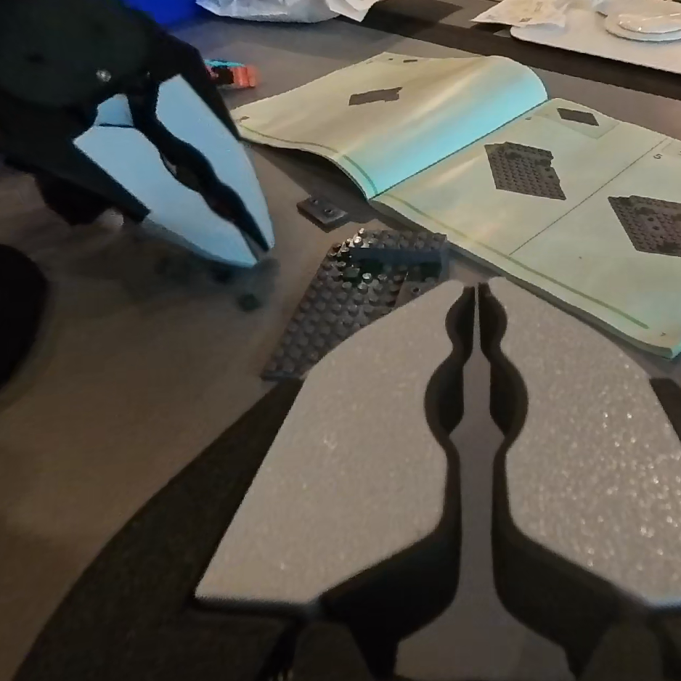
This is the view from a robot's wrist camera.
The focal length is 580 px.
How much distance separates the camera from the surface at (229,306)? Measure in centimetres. 31.0
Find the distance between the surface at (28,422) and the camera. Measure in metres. 0.282
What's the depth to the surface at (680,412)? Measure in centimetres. 7.9
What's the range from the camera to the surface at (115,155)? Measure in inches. 11.5
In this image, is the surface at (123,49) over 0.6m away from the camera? No.
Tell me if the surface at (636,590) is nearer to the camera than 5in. Yes.
